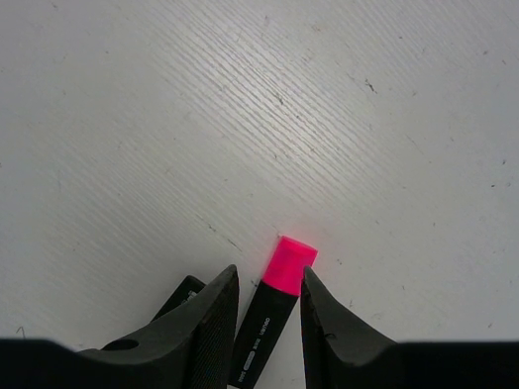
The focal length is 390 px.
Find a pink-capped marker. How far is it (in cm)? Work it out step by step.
Position in the image: (274, 309)
Opposite edges: (236, 386), (300, 242)
Apparent size = √((300 - 236)² + (386 - 242)²) = 158 px
Physical size ≈ 10.4 cm
Depth = focal length × physical size / apparent size = 390 × 10.4 / 158 = 25.7 cm
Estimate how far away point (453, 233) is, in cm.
27.4
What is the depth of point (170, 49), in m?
0.239
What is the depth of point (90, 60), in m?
0.234
